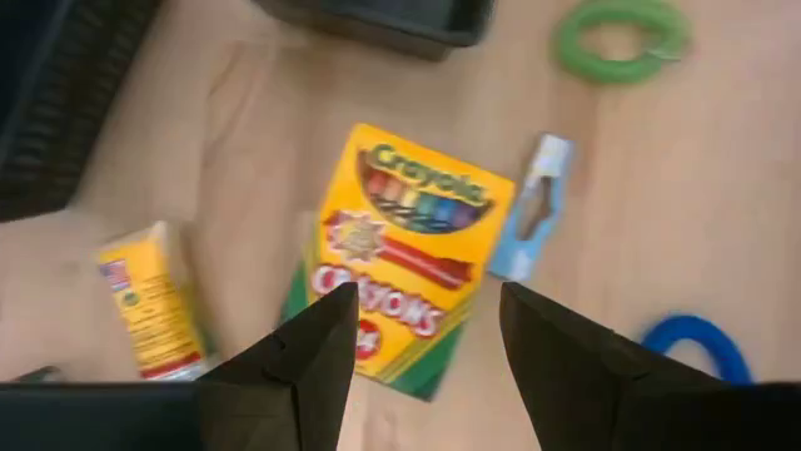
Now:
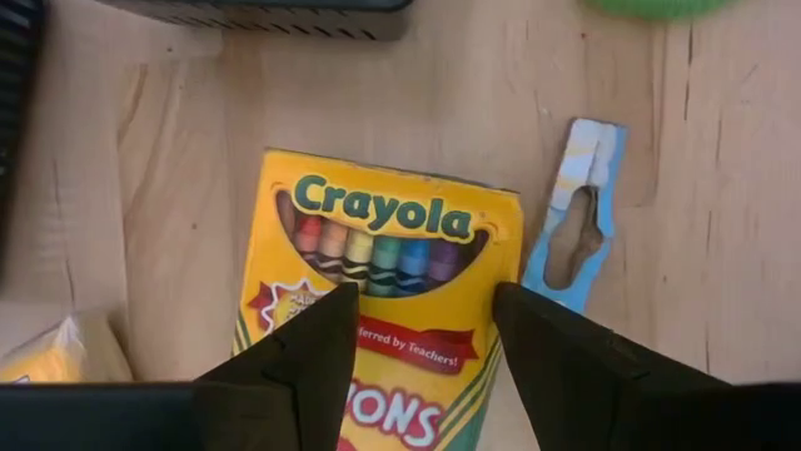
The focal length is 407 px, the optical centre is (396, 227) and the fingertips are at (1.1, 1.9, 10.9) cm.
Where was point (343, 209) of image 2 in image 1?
[402, 171]
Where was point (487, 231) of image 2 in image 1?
[493, 201]
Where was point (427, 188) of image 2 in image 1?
[458, 167]
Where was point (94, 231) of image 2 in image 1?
[177, 161]
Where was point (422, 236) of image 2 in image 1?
[450, 197]
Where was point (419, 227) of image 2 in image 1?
[450, 191]
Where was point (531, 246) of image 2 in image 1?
[511, 210]
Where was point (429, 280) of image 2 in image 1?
[450, 226]
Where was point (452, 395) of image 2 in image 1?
[451, 304]
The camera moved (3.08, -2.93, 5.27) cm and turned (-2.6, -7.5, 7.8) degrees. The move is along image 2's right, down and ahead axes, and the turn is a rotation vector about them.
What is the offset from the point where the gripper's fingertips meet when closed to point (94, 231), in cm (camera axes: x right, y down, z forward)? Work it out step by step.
In image 1: (177, 161)
Lens distortion: small
Corrected for the turn = (177, 161) rotated by (2.6, 7.5, -7.8) degrees = (233, 172)
Shift in x = 233 - 94 = 139 px
Pixels from centre = 233 - 396 = -163 px
Depth = (focal length · move right - pixels from centre · move ahead) / shift = (407 · 3.08 - (-163) · 5.27) / 139 = (1253.56 - (-859.01)) / 139 = 2112.57 / 139 = 15.2 cm
Right of the camera = (x - centre x) · depth / focal length = (94 - 396) · 15.2 / 407 = -11.3 cm
Down from the camera = (y - centre y) · depth / focal length = (231 - 227) · 15.2 / 407 = 0.1 cm
Offset = (right, down, depth) - fingertips = (-11.3, 0.1, 15.2) - (1.1, 1.9, 10.9) = (-12.4, -1.8, 4.3) cm
Is that point where the fingertips would close? no
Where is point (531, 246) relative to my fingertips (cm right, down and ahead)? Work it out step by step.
In image 1: (511, 210)
Lens distortion: small
Corrected for the turn = (511, 210) rotated by (2.6, 7.5, -7.8) degrees = (567, 170)
Shift in y = 170 - 246 = -76 px
Pixels from centre = 170 - 227 = -57 px
Depth = (focal length · move down - pixels from centre · move ahead) / shift = (407 · (-2.93) - (-57) · 5.27) / (-76) = (-1192.51 - (-300.39)) / (-76) = -892.12 / (-76) = 11.7 cm
Right of the camera = (x - centre x) · depth / focal length = (531 - 396) · 11.7 / 407 = 3.9 cm
Down from the camera = (y - centre y) · depth / focal length = (246 - 227) · 11.7 / 407 = 0.5 cm
Offset = (right, down, depth) - fingertips = (3.9, 0.5, 11.7) - (1.1, 1.9, 10.9) = (2.8, -1.4, 0.8) cm
Is that point where the fingertips would close? maybe
